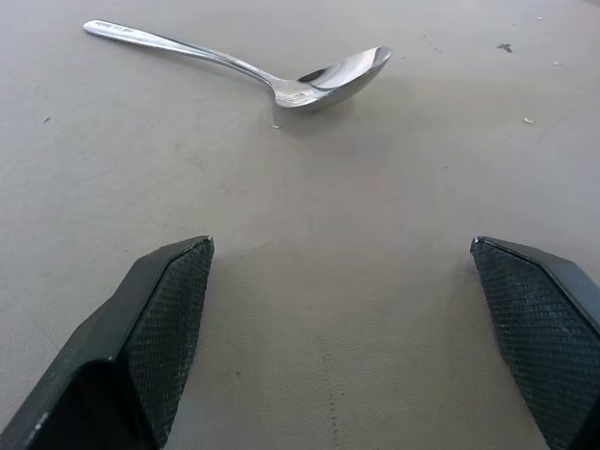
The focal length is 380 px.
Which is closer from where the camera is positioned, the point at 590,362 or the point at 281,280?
the point at 590,362

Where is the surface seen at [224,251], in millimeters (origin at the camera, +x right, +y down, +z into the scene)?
(-21, 8, 107)

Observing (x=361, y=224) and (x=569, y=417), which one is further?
(x=361, y=224)

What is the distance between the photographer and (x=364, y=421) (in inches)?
3.13

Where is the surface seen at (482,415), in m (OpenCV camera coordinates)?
(0.040, 0.042, 0.081)

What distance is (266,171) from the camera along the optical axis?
0.126m

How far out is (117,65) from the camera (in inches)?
6.54

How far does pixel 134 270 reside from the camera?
74mm

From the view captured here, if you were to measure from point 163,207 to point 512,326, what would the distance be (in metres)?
0.099

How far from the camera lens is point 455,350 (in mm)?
90

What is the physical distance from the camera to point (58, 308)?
0.306 feet

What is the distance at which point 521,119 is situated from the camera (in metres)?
0.149

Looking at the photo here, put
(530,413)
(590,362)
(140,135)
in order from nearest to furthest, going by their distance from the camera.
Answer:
(590,362), (530,413), (140,135)

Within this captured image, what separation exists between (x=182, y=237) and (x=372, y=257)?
55mm

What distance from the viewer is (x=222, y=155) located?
132 mm

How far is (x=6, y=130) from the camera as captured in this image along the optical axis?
0.138 m

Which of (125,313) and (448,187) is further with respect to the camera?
(448,187)

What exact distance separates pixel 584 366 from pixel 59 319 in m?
0.110

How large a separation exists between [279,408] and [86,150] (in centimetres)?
10.9

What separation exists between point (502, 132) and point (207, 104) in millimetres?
115

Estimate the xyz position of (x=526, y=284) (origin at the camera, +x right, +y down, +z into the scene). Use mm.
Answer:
(47, 12, 77)

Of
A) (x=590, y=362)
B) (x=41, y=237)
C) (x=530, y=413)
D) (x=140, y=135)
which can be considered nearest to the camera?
(x=590, y=362)

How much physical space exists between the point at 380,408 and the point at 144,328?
2.06 inches
